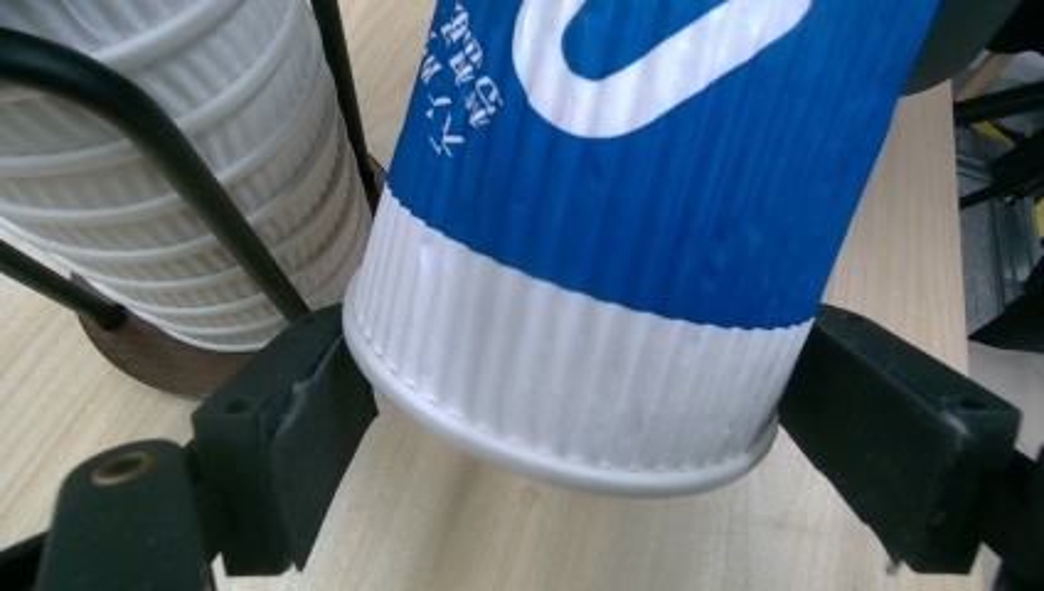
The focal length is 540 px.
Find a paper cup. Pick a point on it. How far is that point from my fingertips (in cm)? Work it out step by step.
Where the fingertips would meet: at (568, 331), depth ≈ 11.4 cm
Paper cup: at (636, 151), depth ≈ 6.0 cm
Forward = object depth − fingertip depth = 6.0 − 11.4 = -5.4 cm
Right of the fingertips ≈ 0.3 cm
Down from the fingertips ≈ -2.4 cm
Straight-line distance = √(forward² + right² + down²) = √((-5.4)² + 0.3² + (-2.4)²) = 5.9 cm
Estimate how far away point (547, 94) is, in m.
0.060
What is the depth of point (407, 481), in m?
0.168
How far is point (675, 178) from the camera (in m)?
0.061
